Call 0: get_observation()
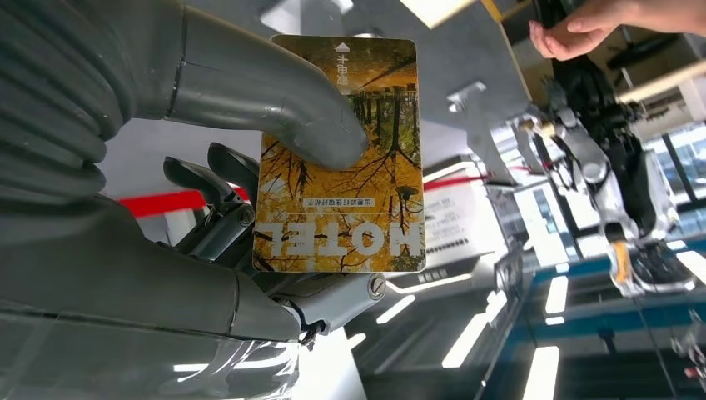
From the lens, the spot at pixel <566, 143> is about 168 centimeters away.
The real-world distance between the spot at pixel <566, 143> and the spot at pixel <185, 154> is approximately 249 centimeters.
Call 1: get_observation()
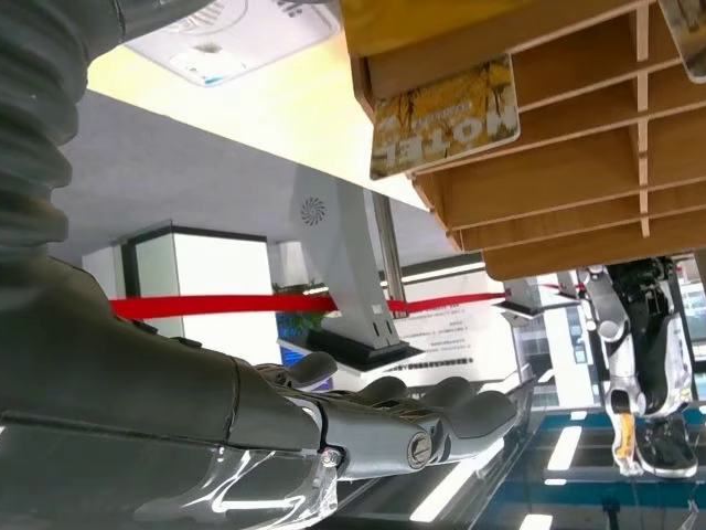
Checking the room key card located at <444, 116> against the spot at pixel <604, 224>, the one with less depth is the room key card located at <444, 116>.
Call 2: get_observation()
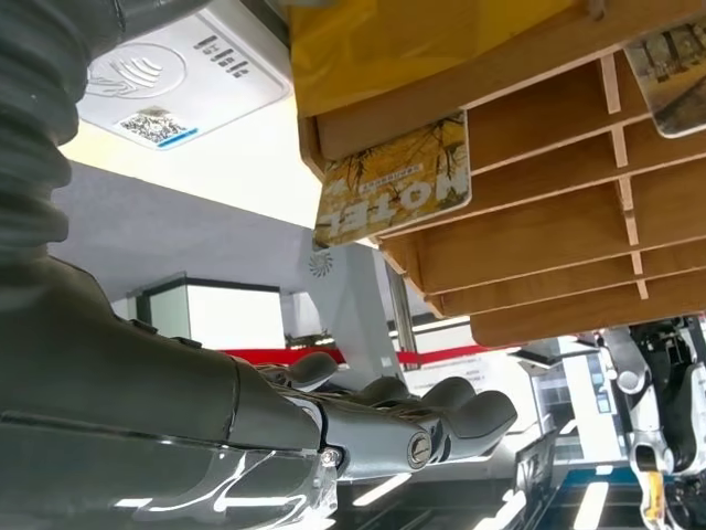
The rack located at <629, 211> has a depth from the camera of 19 centimeters.
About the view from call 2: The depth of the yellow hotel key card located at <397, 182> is 16 centimeters.
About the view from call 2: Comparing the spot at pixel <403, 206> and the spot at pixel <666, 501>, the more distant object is the spot at pixel <666, 501>.
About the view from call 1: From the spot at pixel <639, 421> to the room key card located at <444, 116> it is 220 centimeters.
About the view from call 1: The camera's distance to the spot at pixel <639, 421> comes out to 192 centimeters.
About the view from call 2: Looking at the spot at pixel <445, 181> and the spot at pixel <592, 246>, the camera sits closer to the spot at pixel <445, 181>.
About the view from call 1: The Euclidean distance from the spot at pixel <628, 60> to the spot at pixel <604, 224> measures 11 centimeters.
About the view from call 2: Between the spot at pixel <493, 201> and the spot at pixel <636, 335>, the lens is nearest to the spot at pixel <493, 201>.
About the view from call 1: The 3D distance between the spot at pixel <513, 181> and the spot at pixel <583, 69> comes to 8 centimeters.
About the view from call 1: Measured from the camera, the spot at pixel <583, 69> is 19 centimeters away.
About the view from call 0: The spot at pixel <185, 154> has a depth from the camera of 278 centimeters.
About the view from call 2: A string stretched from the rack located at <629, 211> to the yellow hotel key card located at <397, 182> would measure 10 centimeters.
